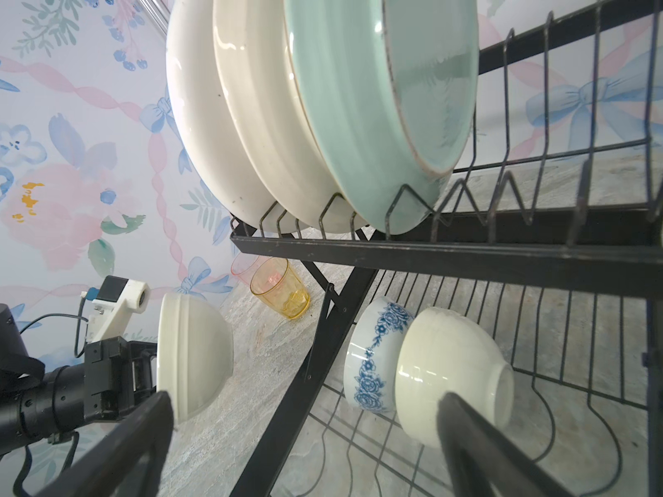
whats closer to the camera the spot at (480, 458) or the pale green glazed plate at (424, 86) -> spot at (480, 458)
